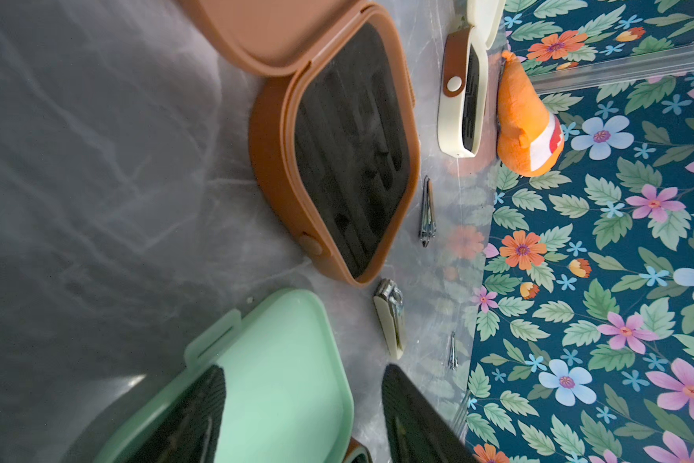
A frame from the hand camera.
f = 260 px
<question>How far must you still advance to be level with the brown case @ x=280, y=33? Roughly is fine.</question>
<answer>4 cm</answer>
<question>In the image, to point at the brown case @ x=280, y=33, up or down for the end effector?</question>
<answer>up</answer>
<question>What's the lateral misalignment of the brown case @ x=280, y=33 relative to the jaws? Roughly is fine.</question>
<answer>1 cm left</answer>
